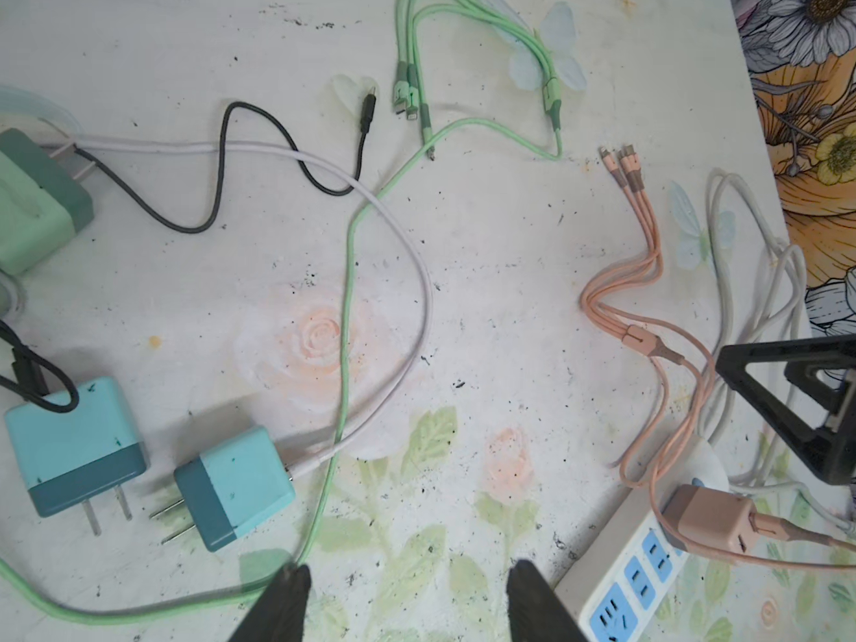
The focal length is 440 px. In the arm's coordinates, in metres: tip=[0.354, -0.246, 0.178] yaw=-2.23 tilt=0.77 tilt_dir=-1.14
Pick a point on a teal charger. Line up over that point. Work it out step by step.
Teal charger: pixel (80, 450)
Where the gripper would land: (291, 505)
Error right in the image: about -0.089 m
Error up in the image: about 0.027 m
Image right, in the arm's axes = (cos(yaw), sin(yaw)) = (cos(-2.23), sin(-2.23)) = (-0.612, -0.790)
Image up, in the arm's axes = (-sin(yaw), cos(yaw)) = (0.790, -0.612)
Move = error right * image right + error up * image up = -0.089 * (-0.612, -0.790) + 0.027 * (0.790, -0.612) = (0.076, 0.054) m
Target = tip + move = (0.354, -0.246) + (0.076, 0.054) = (0.430, -0.192) m
Length of the move = sqrt(0.076^2 + 0.054^2) = 0.093 m
Lined up before the move (within 0.02 m)? 0.093 >= 0.02, so no
